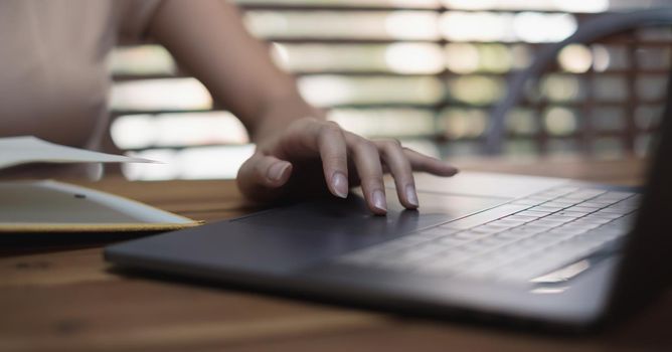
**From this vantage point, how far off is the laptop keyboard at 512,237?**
25 inches

